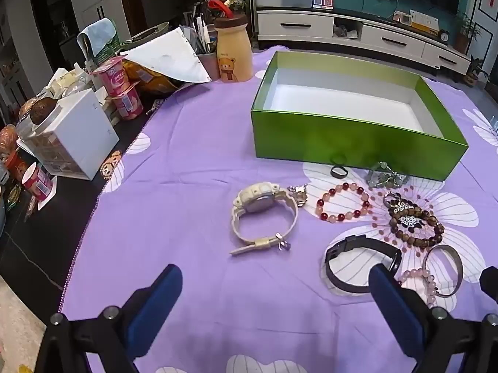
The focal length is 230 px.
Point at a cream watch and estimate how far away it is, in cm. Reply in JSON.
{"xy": [259, 197], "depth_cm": 21.4}
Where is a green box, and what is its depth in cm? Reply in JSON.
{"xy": [330, 109], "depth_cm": 34.7}
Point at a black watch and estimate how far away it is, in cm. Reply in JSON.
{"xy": [353, 242], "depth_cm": 20.9}
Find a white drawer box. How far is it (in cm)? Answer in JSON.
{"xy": [271, 23], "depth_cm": 138.6}
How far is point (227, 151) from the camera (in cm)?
29.7
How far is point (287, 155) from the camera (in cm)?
27.5
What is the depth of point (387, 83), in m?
0.34
